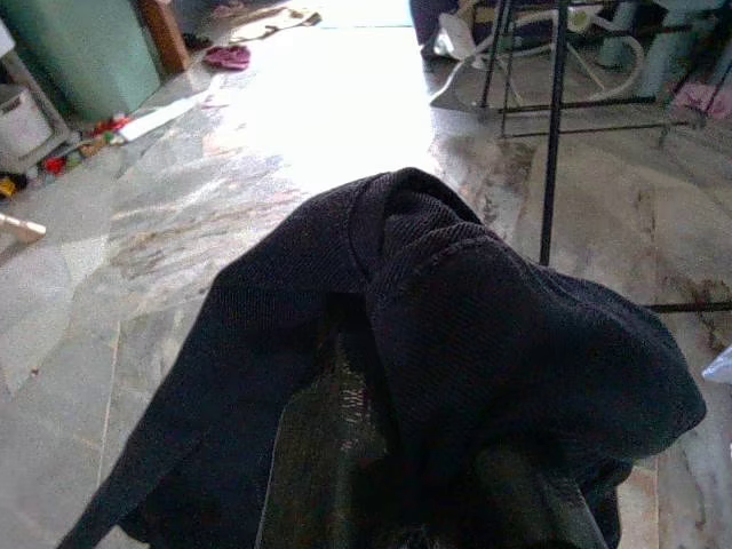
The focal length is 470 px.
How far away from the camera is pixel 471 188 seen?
126.0 centimetres

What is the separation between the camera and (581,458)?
0.065 meters

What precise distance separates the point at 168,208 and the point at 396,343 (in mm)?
1380

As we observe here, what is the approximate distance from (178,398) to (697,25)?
1.587m

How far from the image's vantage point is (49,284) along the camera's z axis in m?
1.145

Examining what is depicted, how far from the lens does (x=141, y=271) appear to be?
114.4 centimetres

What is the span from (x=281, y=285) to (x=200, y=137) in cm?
163.4

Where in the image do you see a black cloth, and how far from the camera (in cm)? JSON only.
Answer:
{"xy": [458, 343], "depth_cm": 5.8}

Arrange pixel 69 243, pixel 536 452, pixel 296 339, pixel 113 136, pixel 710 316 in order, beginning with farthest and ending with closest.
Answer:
pixel 113 136, pixel 69 243, pixel 710 316, pixel 296 339, pixel 536 452

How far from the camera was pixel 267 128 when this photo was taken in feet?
5.109

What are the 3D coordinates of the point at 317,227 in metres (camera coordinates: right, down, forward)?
(-0.009, -0.008, 0.080)

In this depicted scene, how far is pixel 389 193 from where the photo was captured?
0.076 metres

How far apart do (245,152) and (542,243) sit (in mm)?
1000

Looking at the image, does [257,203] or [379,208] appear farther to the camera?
[257,203]

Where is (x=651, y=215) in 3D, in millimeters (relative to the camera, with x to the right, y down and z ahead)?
(672, -137, 1103)

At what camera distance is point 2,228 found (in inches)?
48.64

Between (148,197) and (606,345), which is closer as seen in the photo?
(606,345)

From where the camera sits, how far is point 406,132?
57.98 inches
